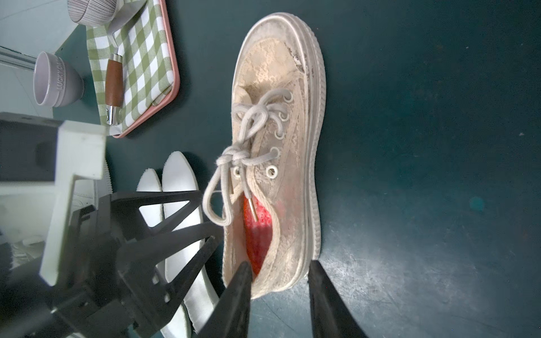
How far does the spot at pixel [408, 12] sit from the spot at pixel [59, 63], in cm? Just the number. 66
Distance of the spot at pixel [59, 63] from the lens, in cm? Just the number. 43
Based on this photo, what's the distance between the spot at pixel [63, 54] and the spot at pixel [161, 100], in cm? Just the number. 54
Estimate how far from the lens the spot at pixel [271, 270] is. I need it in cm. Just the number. 16
